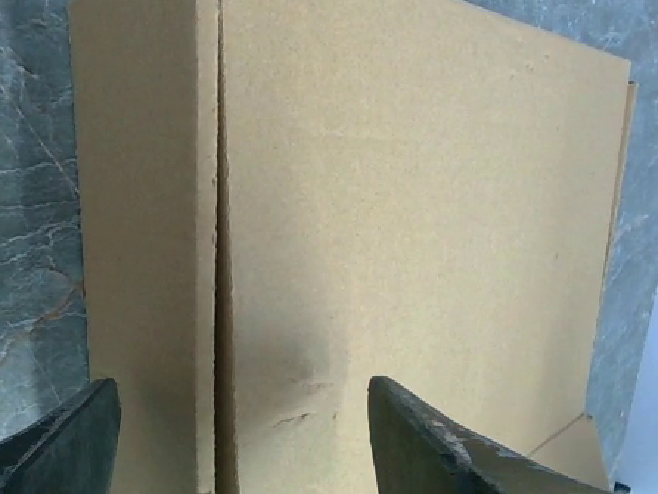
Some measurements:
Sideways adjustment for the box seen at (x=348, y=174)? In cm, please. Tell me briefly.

Probably 2.8 centimeters right.

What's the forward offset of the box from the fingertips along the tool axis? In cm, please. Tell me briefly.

Around 3.7 centimeters to go.

